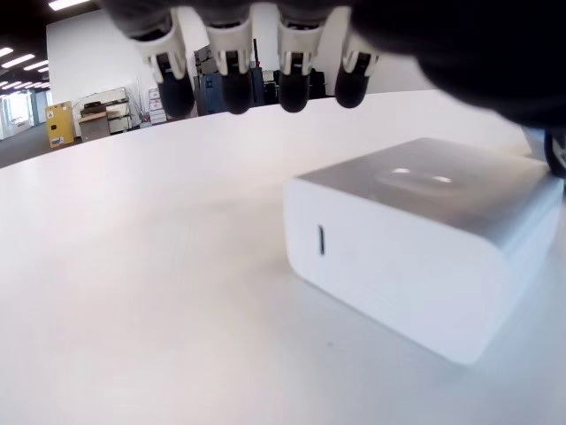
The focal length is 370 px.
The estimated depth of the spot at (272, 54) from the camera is 20.1 ft.
